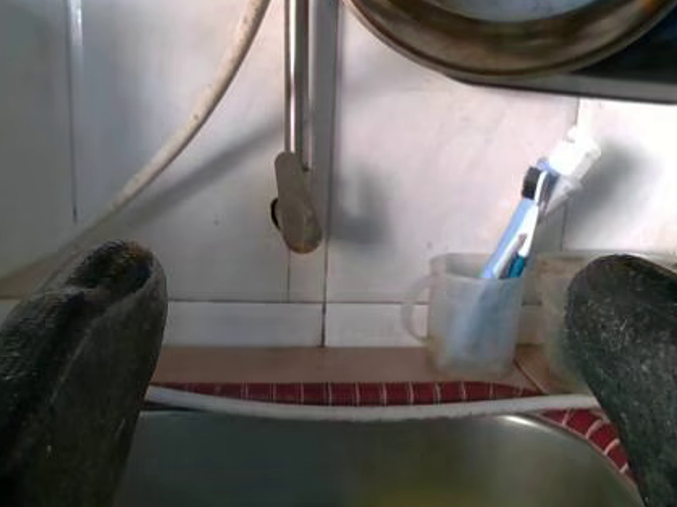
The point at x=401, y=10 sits 0.417 m from the camera.
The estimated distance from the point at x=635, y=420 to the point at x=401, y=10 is 0.378 m.
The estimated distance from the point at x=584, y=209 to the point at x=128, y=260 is 0.485 m.
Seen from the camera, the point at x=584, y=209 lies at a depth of 0.519 m.
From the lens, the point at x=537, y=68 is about 0.439 m away.
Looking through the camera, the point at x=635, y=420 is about 0.086 m away.
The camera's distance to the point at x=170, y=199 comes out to 0.476 m.
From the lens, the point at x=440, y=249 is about 0.514 m away.
